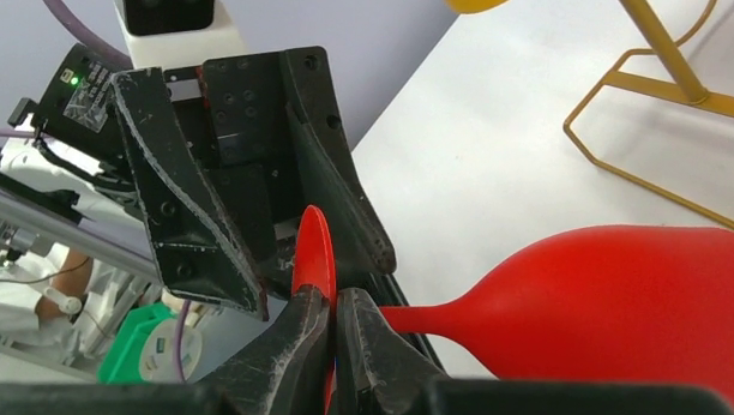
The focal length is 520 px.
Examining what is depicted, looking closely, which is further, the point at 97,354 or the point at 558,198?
the point at 97,354

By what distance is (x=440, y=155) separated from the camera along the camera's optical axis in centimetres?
60.0

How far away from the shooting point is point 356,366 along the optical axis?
87 mm

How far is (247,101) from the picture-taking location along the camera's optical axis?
25.2 centimetres

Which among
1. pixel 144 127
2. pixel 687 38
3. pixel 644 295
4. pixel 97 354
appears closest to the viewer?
pixel 644 295

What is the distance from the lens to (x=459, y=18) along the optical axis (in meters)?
0.719

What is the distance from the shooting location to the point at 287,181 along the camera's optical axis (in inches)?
10.44

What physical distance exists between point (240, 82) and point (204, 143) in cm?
3.4

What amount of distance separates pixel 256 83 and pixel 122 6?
0.067m

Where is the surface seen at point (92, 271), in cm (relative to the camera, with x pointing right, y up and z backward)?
(-79.3, -18.5, -144.4)

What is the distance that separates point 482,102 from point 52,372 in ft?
8.965

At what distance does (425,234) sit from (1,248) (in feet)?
2.548

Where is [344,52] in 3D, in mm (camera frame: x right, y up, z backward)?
(-33, 223, -758)

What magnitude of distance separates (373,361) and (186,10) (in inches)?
8.46

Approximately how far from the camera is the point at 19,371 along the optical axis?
242.2cm

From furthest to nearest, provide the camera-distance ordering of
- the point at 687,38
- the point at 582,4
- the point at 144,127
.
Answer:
the point at 582,4 → the point at 687,38 → the point at 144,127

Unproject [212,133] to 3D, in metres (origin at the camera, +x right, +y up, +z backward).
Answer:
(-0.075, 0.036, -0.250)

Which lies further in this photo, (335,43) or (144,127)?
(335,43)

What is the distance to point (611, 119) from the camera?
43.6cm

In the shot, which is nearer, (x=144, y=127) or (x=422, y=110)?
(x=144, y=127)

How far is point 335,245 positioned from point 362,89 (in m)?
0.594

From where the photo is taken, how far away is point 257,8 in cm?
69.9

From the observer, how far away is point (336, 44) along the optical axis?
75.0 cm
